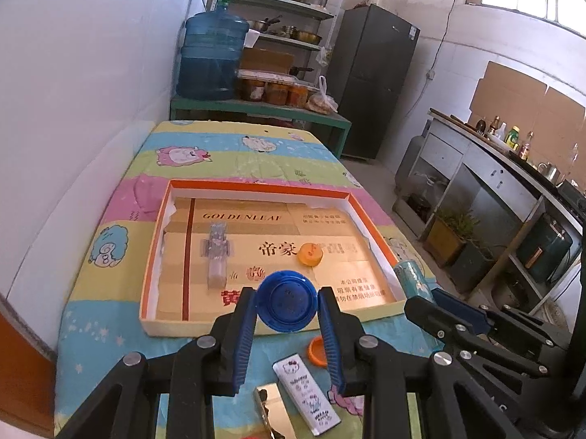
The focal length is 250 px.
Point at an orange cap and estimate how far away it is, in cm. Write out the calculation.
Position in the image: (310, 253)
Endpoints: (299, 249), (321, 259)
Size in pixels = √((321 - 299)² + (259 - 249)²) = 24 px
Real size ≈ 3.1 cm
Distance = focal length × real size / size in pixels = 250 × 3.1 / 24 = 32.3 cm
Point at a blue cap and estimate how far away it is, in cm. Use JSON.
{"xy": [287, 299], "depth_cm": 12.1}
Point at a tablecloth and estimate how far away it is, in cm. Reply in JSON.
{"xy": [99, 323], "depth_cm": 17.7}
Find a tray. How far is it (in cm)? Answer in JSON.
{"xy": [150, 271], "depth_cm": 21.7}
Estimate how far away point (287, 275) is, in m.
0.121
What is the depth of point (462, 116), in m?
1.469
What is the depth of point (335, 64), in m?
1.806
